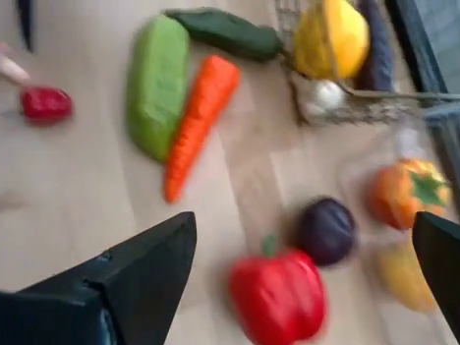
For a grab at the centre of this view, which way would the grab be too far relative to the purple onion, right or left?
left

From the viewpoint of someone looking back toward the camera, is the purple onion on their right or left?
left

